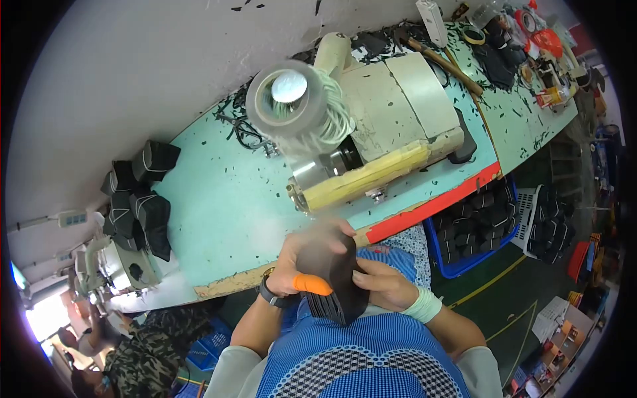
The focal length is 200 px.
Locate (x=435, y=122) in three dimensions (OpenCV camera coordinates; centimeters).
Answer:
(21.5, -14.0, 31.5)

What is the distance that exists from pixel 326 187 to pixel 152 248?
0.65m

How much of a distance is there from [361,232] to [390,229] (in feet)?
0.25

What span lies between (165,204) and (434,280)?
62.08 inches

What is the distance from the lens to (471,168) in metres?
0.45

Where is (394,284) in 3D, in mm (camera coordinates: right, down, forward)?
(97, 112, 235)

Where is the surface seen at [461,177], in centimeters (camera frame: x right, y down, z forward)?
(38.6, -5.9, 45.7)

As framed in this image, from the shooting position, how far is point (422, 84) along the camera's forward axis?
12.26 inches

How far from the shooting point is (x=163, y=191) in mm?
560

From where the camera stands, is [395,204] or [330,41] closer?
[330,41]

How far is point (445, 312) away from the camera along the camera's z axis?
0.25 metres

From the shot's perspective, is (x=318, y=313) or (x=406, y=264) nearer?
(x=318, y=313)

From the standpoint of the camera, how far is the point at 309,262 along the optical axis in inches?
8.90

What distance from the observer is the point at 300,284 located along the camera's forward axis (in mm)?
210

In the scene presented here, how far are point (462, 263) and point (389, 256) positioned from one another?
932 millimetres

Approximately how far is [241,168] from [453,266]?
122.8 centimetres

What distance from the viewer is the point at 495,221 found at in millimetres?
815

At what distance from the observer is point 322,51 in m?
0.22

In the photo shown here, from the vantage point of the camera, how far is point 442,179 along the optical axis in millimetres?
464

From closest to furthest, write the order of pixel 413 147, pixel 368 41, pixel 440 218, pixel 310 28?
pixel 413 147, pixel 310 28, pixel 368 41, pixel 440 218

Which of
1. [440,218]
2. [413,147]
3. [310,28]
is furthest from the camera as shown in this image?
[440,218]

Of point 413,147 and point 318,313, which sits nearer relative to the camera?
point 318,313

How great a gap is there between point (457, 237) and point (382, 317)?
1008 mm
